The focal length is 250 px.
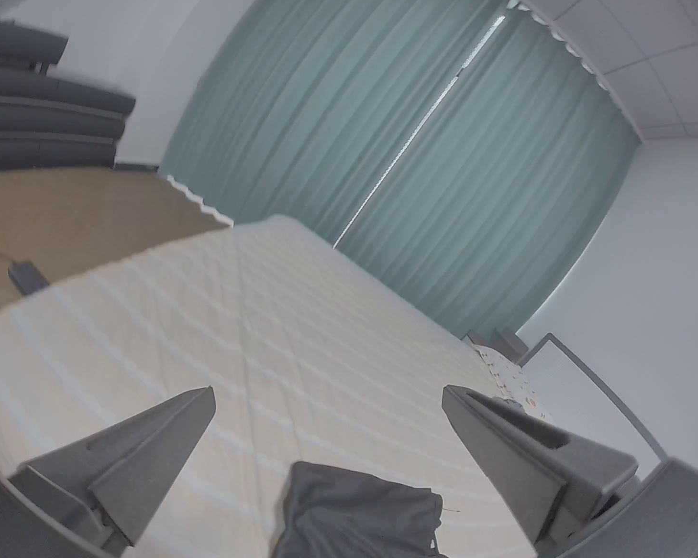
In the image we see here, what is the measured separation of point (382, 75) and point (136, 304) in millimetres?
1875

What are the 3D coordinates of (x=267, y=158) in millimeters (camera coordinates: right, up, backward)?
(-581, 882, -1625)

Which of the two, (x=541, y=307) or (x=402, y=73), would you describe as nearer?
(x=402, y=73)

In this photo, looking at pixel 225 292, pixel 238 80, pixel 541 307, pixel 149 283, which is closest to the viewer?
pixel 149 283

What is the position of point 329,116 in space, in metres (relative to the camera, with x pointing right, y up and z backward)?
(-0.114, 1.118, -1.508)

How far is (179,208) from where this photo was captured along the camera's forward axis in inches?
60.79

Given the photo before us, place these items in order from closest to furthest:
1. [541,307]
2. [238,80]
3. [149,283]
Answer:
[149,283]
[238,80]
[541,307]

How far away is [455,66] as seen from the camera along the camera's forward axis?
1.311 meters

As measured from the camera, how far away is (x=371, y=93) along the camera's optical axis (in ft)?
4.701

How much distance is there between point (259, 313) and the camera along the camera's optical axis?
0.541 metres

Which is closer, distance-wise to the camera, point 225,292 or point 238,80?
point 225,292

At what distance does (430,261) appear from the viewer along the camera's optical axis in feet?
5.799

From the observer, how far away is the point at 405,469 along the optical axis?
42.7 cm

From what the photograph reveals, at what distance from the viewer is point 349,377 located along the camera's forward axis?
1.872 ft

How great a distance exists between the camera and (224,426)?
0.930ft

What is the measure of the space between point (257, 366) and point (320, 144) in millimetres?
1591

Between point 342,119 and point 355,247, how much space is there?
0.907 m

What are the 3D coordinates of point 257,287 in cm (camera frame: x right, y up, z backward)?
(-23.9, -2.3, -62.1)

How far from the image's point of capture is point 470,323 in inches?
75.04

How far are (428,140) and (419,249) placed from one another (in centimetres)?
75.4

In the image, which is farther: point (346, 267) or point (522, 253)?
point (522, 253)

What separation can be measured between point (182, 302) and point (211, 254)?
0.223m

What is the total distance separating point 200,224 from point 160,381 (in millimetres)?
1635
